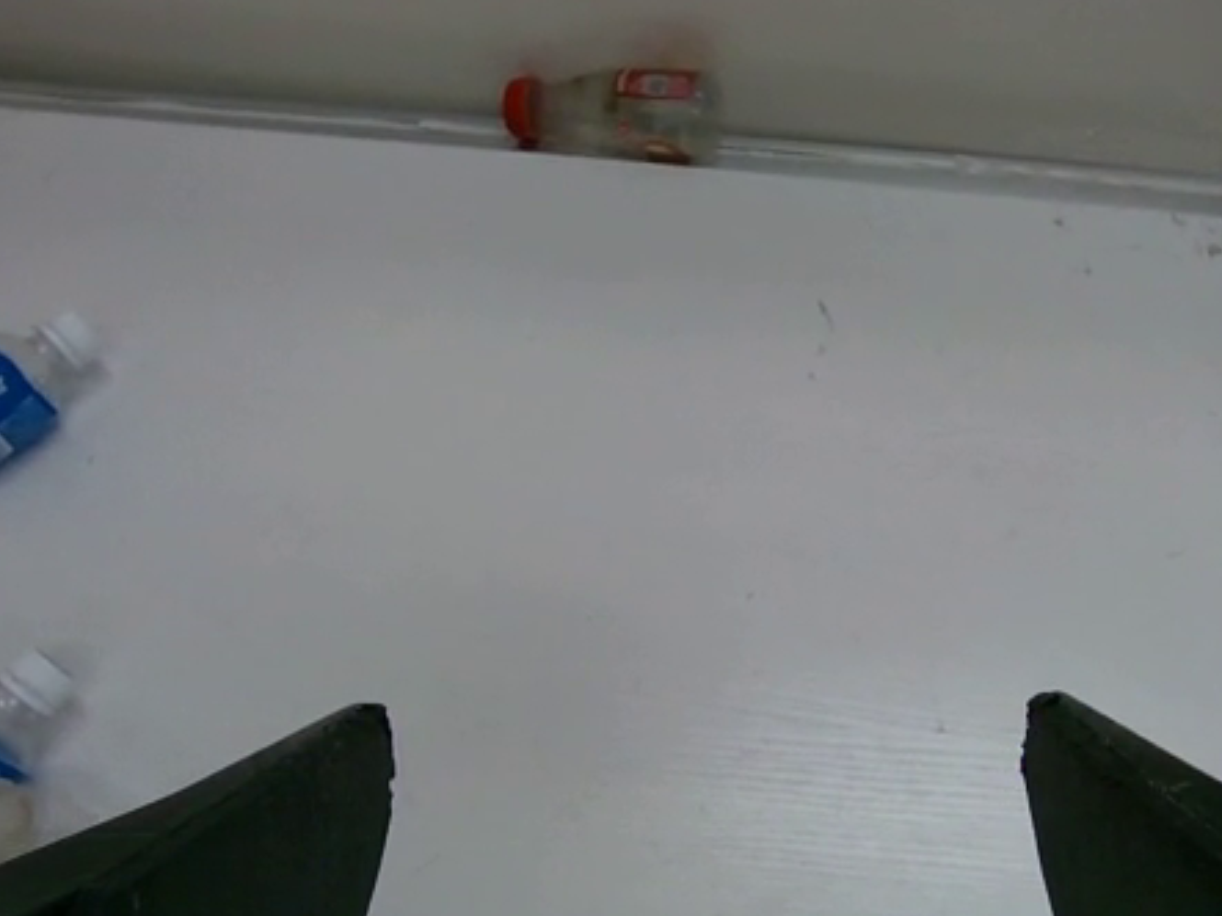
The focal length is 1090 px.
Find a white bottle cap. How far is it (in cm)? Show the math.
Pixel: (31, 680)
Edge pixels: (11, 662), (64, 702)
Apparent span = √((64 − 11)² + (702 − 662)²) = 66 px
Physical span ≈ 3.0 cm
Depth = focal length × physical span ÷ apparent span = 1090 × 3.0 ÷ 66 = 49.5 cm
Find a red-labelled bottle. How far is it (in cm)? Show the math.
Pixel: (644, 114)
Edge pixels: (608, 156), (614, 71)
Apparent span = √((614 − 608)² + (156 − 71)²) = 85 px
Physical span ≈ 5.5 cm
Depth = focal length × physical span ÷ apparent span = 1090 × 5.5 ÷ 85 = 70.5 cm
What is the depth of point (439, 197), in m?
0.726
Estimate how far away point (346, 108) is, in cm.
79.6
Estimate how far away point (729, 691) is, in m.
0.563
